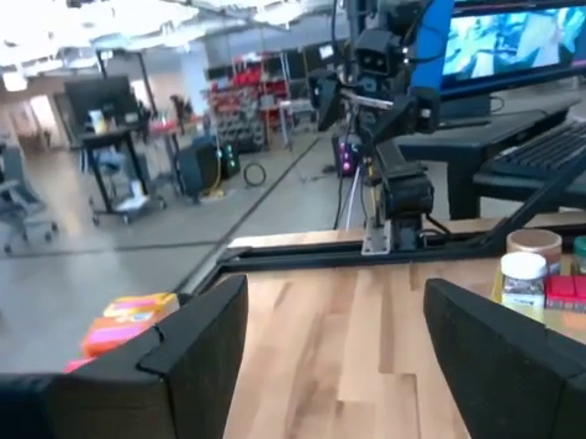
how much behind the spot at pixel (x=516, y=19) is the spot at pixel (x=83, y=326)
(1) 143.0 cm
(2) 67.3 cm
(1)

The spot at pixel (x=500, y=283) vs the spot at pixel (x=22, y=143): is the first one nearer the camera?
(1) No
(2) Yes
(2)

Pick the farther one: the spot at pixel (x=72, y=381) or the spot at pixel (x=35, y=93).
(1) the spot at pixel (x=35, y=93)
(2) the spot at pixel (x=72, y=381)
(1)

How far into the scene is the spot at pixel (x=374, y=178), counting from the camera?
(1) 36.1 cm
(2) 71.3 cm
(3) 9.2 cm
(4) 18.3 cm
(2)

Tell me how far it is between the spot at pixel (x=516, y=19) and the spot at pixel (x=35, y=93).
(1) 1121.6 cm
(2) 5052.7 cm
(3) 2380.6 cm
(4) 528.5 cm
(4)

